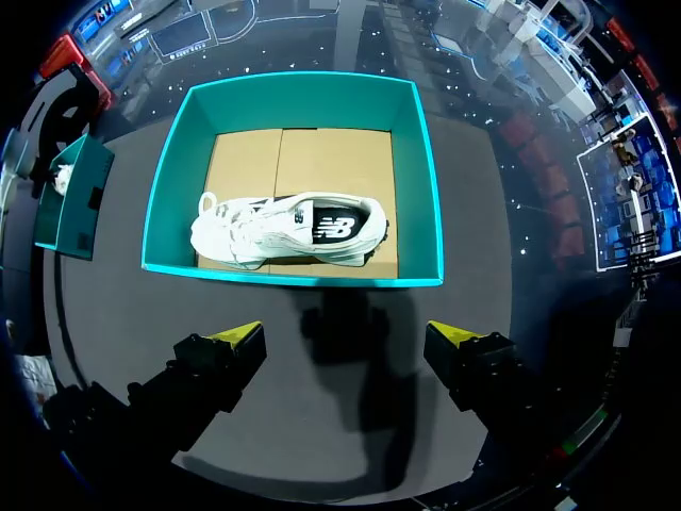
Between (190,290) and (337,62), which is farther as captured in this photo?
(337,62)

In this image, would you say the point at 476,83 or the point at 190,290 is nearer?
the point at 190,290

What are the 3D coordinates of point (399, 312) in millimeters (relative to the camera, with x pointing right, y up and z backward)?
(95, -112, -360)

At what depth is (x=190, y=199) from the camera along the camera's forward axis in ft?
1.038

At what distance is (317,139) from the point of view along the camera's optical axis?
1.268 feet

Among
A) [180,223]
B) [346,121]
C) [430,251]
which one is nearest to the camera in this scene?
[430,251]

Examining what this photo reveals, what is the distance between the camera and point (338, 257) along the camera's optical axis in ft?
0.983

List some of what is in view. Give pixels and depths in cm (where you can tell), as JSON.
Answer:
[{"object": "dark table", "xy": [129, 308]}, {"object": "white shoe", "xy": [287, 229], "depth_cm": 25.6}]

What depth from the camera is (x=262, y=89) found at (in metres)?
0.281

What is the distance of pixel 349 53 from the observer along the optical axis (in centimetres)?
45.3

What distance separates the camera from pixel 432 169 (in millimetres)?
248

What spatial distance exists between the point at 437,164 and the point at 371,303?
30.5 centimetres

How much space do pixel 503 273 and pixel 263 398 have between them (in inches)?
21.05

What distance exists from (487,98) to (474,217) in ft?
1.476

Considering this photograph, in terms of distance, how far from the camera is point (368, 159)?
0.389 m

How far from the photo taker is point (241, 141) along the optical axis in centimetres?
37.3

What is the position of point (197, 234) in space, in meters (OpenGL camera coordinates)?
(-0.216, 0.017, -0.285)

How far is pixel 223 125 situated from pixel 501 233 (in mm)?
616
